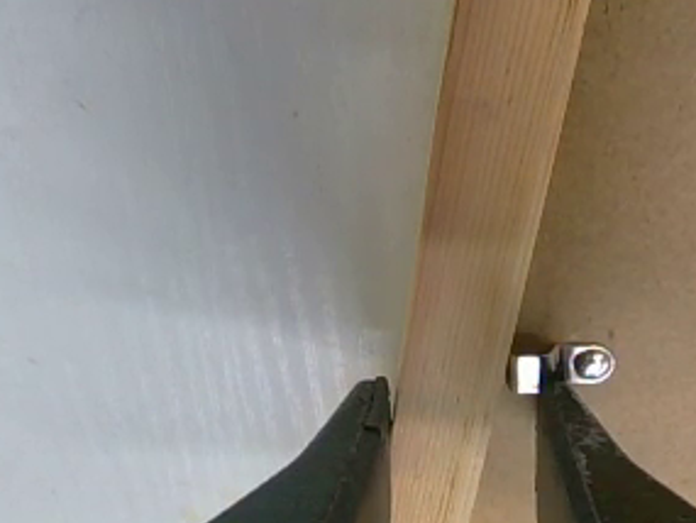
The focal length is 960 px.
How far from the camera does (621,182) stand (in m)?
0.135

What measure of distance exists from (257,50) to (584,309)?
63 millimetres

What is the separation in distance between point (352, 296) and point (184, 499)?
0.062 meters

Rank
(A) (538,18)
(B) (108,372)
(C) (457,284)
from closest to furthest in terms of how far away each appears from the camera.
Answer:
(A) (538,18) → (C) (457,284) → (B) (108,372)

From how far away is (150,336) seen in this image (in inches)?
6.50

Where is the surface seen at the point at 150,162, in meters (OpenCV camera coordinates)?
(-0.028, -0.014, 0.146)

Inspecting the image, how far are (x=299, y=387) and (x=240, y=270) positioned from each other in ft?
0.083

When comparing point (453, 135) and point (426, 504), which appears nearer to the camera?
point (453, 135)

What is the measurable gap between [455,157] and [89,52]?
0.052 m

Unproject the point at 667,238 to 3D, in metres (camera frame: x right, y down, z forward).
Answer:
(0.048, -0.004, 0.139)

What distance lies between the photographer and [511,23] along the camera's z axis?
0.116 meters

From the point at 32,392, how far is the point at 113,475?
23 mm

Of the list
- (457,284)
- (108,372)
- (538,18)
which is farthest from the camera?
(108,372)

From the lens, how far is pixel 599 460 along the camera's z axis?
0.105 meters

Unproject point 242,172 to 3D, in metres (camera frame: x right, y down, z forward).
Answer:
(-0.015, -0.013, 0.144)

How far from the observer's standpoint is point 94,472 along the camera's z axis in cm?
18.8

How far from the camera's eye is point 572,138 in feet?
0.437

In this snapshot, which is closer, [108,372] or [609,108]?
[609,108]

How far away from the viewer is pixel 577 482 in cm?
9.8

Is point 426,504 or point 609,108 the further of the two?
point 426,504

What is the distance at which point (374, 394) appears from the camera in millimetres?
137

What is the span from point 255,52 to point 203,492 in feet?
0.297

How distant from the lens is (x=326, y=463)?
10.8 cm
